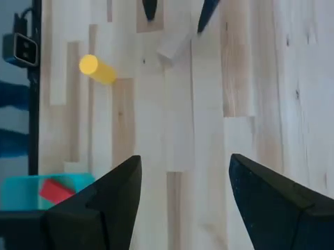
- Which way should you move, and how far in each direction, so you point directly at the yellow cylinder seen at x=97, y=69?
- Left by 4.1 inches and up by 0.9 inches.
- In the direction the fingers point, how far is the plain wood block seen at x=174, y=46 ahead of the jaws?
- 11.2 inches.
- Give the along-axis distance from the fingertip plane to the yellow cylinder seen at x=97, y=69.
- 9.1 inches.
